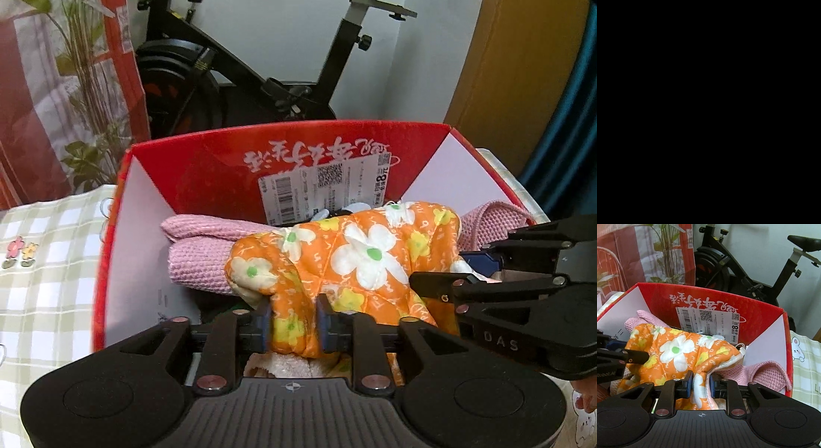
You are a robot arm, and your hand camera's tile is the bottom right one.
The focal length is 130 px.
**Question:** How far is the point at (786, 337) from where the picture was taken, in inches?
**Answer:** Approx. 6 inches

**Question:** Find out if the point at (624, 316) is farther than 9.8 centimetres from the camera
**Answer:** Yes

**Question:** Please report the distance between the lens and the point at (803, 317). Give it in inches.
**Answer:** Approx. 35 inches

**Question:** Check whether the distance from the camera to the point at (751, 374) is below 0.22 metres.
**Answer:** Yes

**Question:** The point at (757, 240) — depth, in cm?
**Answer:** Approx. 77 centimetres

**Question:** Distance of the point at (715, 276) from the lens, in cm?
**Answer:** Approx. 90 centimetres

